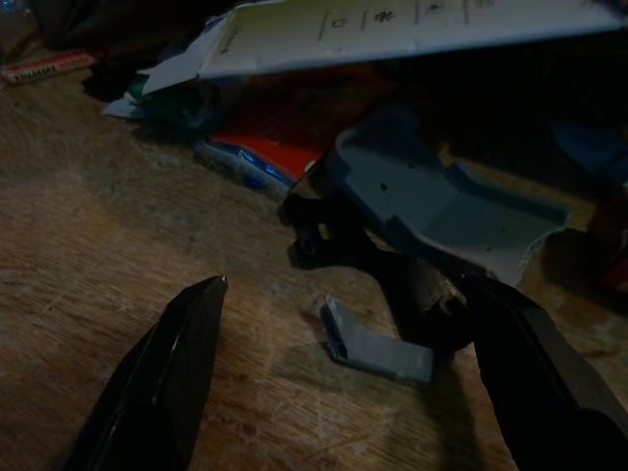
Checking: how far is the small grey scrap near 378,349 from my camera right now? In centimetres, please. ~10.8 cm
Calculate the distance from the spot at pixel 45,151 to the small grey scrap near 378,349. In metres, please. ~0.152 m
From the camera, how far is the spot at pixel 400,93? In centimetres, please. ~20.4 cm
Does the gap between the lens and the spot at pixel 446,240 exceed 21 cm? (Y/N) N
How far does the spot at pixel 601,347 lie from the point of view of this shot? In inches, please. ~4.6 in
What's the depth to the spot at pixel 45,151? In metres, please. ~0.163 m
